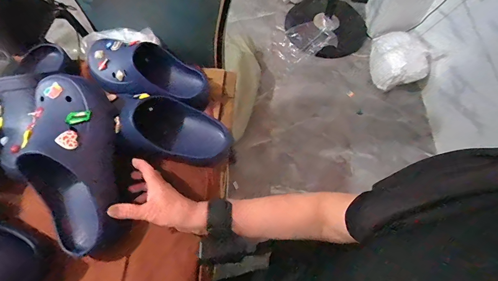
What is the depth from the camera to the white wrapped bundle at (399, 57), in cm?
113.1
